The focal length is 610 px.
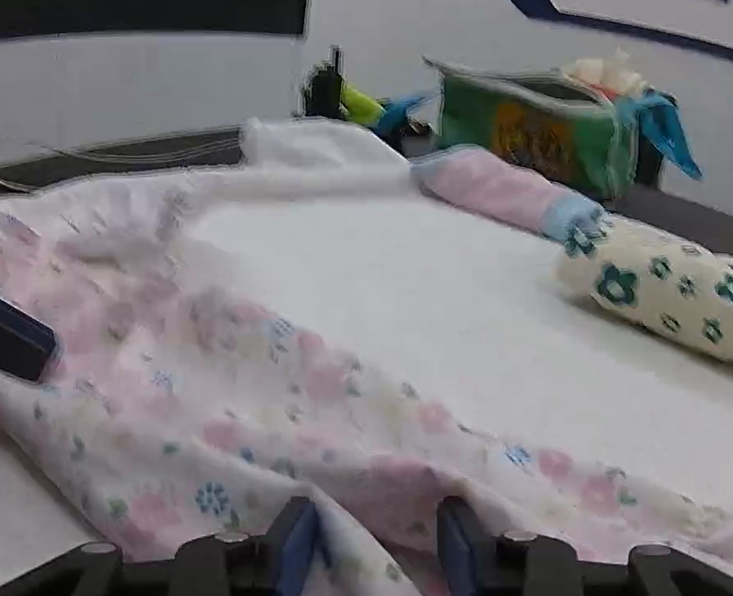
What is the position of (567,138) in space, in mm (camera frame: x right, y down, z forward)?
(258, -212, 746)

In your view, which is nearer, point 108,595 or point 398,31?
point 108,595

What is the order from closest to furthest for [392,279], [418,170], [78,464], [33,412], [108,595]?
[108,595] < [78,464] < [33,412] < [392,279] < [418,170]

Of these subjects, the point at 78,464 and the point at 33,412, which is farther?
the point at 33,412

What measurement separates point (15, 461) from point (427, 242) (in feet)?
1.24

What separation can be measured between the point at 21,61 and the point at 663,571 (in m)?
2.21

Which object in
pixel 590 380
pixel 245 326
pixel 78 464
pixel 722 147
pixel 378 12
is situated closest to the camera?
pixel 78 464

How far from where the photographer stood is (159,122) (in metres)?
2.25

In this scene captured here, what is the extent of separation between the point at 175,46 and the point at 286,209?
1.97m

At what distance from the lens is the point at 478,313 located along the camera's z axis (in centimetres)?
39.2

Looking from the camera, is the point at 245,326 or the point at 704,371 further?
the point at 704,371

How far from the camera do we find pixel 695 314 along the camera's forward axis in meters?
0.35

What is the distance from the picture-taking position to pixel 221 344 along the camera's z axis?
0.25m

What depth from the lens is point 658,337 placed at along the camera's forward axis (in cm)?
38.7

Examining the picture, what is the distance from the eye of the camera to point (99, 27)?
1892 mm

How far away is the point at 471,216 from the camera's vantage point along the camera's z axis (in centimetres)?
61.4

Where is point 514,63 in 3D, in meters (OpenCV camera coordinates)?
(0.687, -1.124, 2.685)

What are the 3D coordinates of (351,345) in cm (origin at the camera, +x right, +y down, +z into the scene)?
(-0.8, 2.6, 33.3)

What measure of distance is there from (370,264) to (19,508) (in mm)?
314

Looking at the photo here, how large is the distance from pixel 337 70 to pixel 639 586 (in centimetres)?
97.5

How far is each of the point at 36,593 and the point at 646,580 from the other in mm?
87

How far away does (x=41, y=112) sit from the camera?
1842mm

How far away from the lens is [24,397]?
220mm
